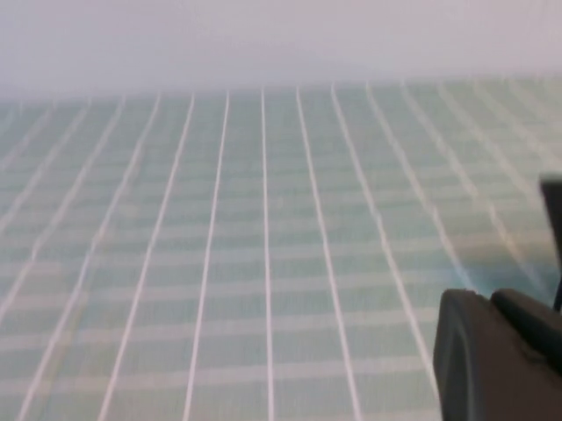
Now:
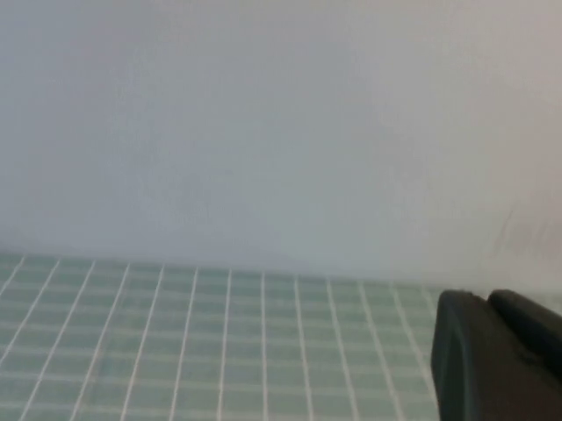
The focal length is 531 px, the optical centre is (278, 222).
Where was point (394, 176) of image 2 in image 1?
out of view
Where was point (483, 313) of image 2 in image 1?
on the gripper
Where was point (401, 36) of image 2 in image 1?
out of view
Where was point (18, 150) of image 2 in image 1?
out of view
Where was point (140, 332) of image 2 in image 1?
[184, 124]
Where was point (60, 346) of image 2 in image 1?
[107, 138]
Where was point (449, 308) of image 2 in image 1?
on the gripper
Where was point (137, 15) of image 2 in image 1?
out of view
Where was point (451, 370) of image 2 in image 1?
on the gripper
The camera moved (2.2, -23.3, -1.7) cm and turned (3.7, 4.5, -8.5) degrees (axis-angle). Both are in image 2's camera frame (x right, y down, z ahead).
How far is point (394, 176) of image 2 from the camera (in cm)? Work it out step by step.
In image 1: out of view, so can't triangulate
Estimated depth ~ 68.9 cm
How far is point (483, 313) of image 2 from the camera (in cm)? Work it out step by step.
In image 1: it moves with the camera, so can't triangulate
Estimated depth ~ 9.7 cm
